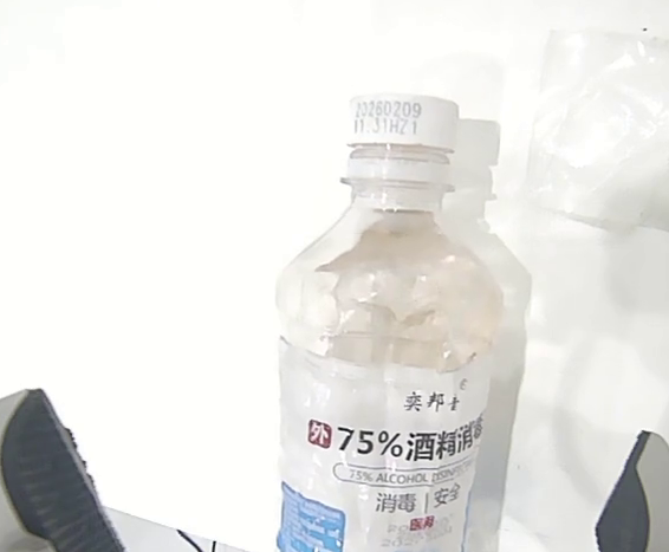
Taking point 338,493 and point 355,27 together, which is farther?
point 355,27

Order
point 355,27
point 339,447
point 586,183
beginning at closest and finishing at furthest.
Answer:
point 339,447
point 586,183
point 355,27

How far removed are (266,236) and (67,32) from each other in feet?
0.388

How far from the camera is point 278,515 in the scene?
0.242 metres

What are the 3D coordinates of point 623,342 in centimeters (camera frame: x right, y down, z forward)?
(8.8, 1.9, 17.0)

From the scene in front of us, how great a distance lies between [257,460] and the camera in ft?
0.791

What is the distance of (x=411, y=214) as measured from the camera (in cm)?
16.4

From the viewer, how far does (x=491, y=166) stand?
0.182 meters

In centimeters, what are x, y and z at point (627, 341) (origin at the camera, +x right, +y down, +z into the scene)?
(8.9, 1.9, 16.9)

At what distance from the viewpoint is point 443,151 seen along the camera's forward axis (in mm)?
159

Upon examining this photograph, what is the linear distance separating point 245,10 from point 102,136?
0.268 ft

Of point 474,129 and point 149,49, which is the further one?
point 149,49

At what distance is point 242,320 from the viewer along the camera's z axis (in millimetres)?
232

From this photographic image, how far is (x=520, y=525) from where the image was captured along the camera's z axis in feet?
0.628

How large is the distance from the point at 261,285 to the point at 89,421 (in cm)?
13.5

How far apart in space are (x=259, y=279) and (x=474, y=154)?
92 millimetres

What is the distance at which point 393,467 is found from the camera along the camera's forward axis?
5.76 inches
